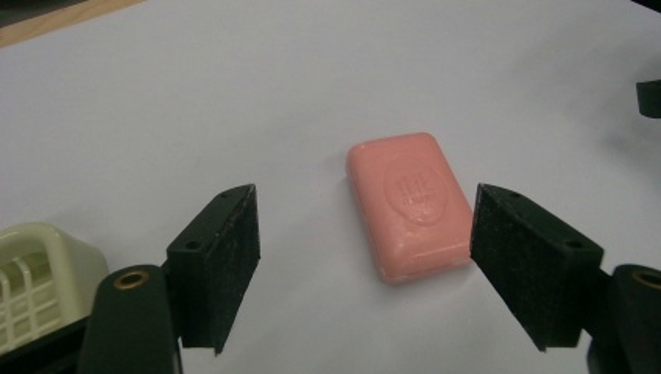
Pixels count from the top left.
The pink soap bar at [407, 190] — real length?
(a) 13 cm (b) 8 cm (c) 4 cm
b
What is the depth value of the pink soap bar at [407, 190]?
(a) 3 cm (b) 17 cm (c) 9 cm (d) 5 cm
b
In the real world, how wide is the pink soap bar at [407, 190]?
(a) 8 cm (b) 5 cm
b
